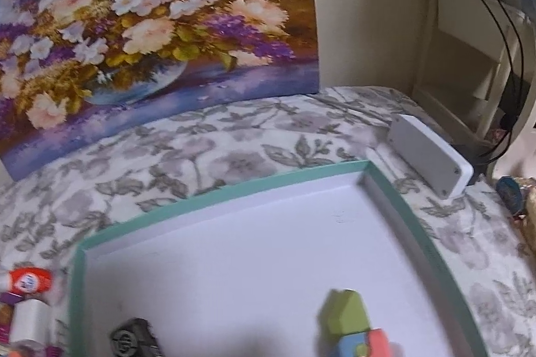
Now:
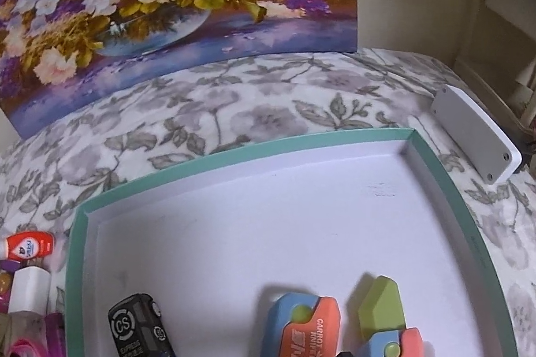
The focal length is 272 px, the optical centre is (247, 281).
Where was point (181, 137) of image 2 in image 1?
[165, 183]
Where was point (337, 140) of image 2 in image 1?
[303, 178]
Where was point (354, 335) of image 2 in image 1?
[326, 341]
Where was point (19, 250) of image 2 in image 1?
[21, 284]
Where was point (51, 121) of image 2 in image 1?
[42, 165]
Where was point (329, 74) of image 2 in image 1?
[293, 117]
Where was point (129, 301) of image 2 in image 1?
[128, 324]
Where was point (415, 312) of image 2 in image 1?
[382, 317]
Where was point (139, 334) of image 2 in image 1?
[140, 351]
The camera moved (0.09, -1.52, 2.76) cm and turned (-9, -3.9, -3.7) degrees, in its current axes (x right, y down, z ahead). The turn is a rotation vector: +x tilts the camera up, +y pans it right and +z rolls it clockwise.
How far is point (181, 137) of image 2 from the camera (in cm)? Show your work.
Same point in image 1: (165, 183)
Lens distortion: too large to triangulate
Depth: about 23.6 cm
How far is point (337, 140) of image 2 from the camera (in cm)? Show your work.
Same point in image 1: (303, 178)
Lens distortion: too large to triangulate
Depth: about 18.2 cm
